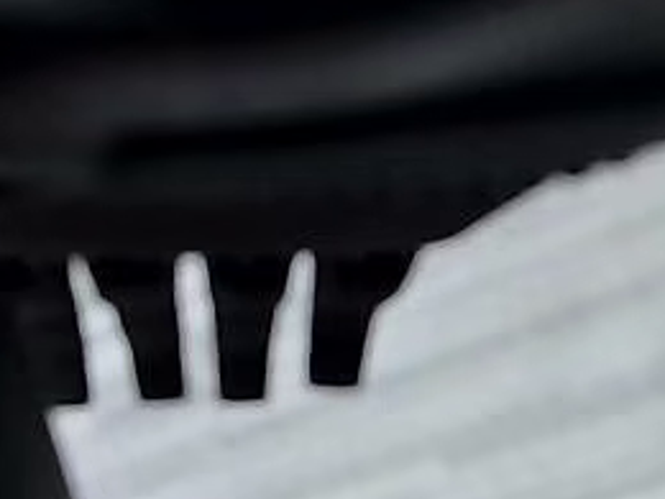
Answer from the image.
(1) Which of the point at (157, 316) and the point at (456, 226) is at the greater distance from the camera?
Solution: The point at (157, 316).
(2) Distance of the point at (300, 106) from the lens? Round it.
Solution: 6 centimeters.
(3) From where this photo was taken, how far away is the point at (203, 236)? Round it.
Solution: 7 centimeters.
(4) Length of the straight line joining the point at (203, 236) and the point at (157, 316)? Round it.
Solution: 6 centimeters.
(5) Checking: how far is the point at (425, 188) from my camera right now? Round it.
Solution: 7 centimeters.
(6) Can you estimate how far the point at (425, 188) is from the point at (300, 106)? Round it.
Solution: 2 centimeters.
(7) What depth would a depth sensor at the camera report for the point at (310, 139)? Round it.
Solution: 6 centimeters.
